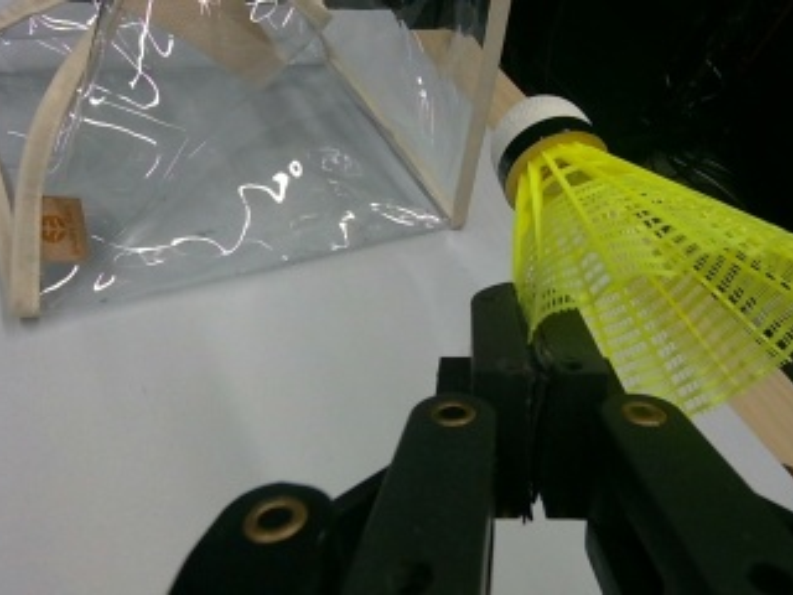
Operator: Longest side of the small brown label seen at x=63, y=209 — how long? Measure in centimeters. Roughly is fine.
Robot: I'd say 3 centimeters.
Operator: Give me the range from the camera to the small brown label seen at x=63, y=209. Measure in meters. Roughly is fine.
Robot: It's roughly 0.26 meters from the lens.
